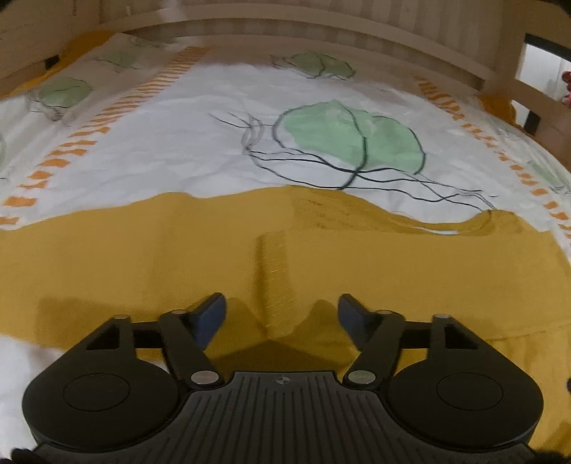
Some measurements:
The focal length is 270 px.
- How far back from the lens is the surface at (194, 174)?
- approximately 24.4 cm
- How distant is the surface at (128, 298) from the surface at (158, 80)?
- approximately 59.0 cm
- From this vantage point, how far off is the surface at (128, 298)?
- approximately 13.7 cm
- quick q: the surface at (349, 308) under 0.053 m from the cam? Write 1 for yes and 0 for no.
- 0
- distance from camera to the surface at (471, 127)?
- approximately 52.3 cm
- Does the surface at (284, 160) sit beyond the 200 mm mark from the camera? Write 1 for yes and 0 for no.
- 1
